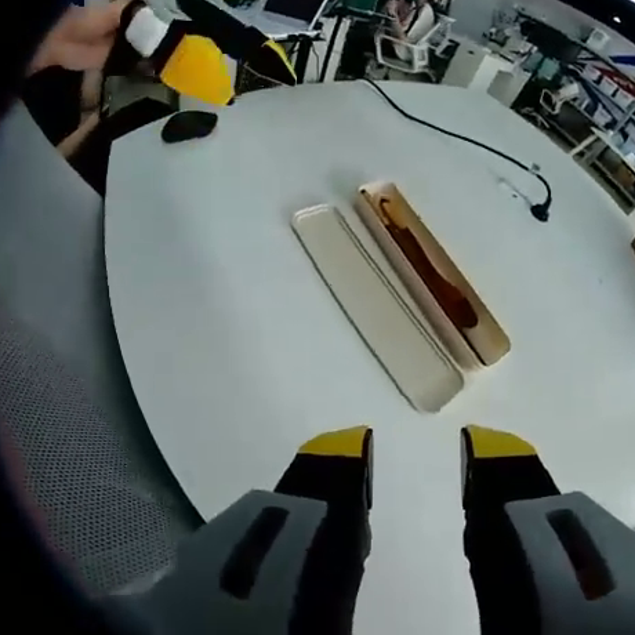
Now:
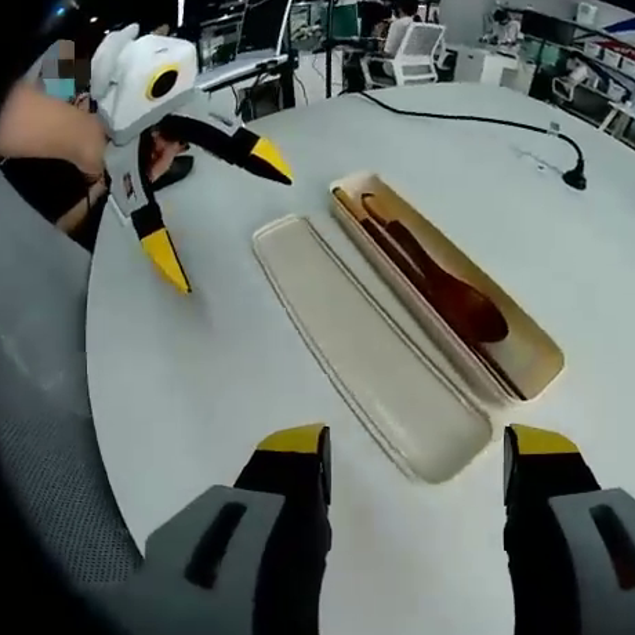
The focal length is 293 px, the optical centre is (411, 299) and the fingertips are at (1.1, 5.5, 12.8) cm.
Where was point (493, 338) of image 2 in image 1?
[467, 324]
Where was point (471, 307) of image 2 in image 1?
[454, 300]
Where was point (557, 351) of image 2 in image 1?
[506, 340]
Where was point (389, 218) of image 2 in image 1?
[402, 225]
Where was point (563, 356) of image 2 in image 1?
[510, 344]
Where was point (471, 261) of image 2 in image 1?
[458, 270]
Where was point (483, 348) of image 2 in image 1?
[460, 329]
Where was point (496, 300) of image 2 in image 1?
[471, 301]
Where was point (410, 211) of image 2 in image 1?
[417, 221]
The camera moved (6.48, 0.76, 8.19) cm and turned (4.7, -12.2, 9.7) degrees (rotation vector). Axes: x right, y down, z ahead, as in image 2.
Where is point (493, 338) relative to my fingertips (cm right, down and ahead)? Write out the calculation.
Same point in image 1: (467, 324)
Lens distortion: small
Without the rotation = (467, 324) rotated by (-4.7, 12.2, -9.7) degrees = (542, 335)
Parallax in x = 542 - 493 = 49 px
Pixels from centre = 542 - 411 = 131 px
Depth = (focal length * move right - pixels from centre * move ahead) / parallax = (293 * 6.48 - 131 * 8.19) / 49 = (1898.64 - 1072.89) / 49 = 825.75 / 49 = 16.9 cm
Right of the camera ~ 4.9 cm
Down from the camera ~ 2.4 cm
Offset = (right, down, depth) - fingertips = (4.9, 2.4, 16.9) - (1.1, 5.5, 12.8) = (3.8, -3.1, 4.1) cm
Between the fingers? no
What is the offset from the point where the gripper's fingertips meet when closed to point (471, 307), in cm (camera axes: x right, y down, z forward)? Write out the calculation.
Same point in image 1: (454, 300)
Lens distortion: small
Without the rotation = (454, 300) rotated by (-4.7, 12.2, -9.7) degrees = (522, 312)
Parallax in x = 522 - 471 = 51 px
Pixels from centre = 522 - 411 = 111 px
Depth = (focal length * move right - pixels from centre * move ahead) / parallax = (293 * 6.48 - 111 * 8.19) / 51 = (1898.64 - 909.09) / 51 = 989.55 / 51 = 19.4 cm
Right of the camera = (x - centre x) * depth / focal length = (471 - 411) * 19.4 / 293 = 4.0 cm
Down from the camera = (y - centre y) * depth / focal length = (307 - 299) * 19.4 / 293 = 0.5 cm
Offset = (right, down, depth) - fingertips = (4.0, 0.5, 19.4) - (1.1, 5.5, 12.8) = (2.9, -5.0, 6.6) cm
Between the fingers? no
